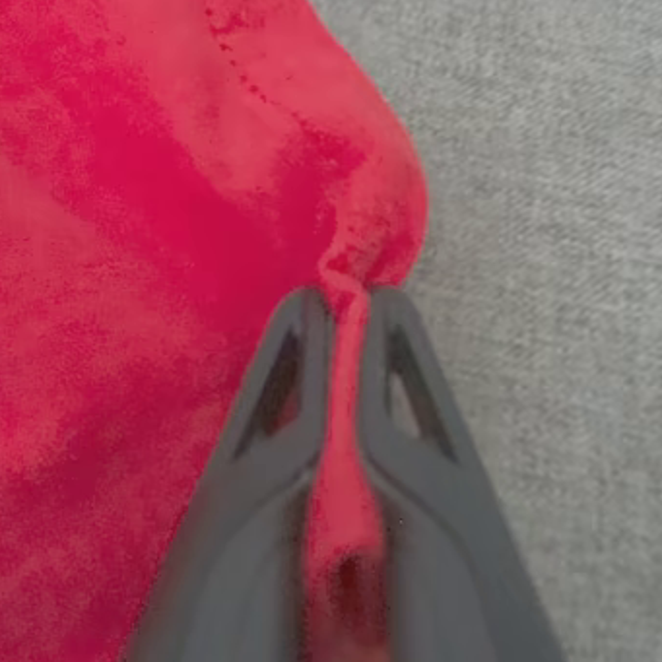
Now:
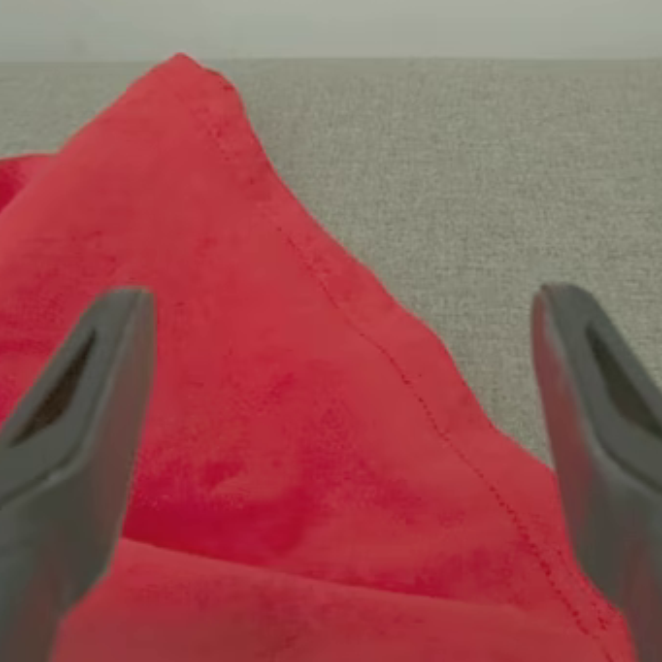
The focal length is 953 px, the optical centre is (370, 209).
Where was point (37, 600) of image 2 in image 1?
on the gripper
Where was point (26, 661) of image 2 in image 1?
on the gripper
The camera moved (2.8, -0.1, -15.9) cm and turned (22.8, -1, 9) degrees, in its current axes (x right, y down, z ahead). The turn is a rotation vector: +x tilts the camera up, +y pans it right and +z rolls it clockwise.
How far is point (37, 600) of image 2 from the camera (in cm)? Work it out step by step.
Match in image 1: it moves with the camera, so can't triangulate
Depth: about 7.4 cm
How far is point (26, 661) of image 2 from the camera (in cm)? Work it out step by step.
Match in image 1: it moves with the camera, so can't triangulate
Depth: about 7.1 cm
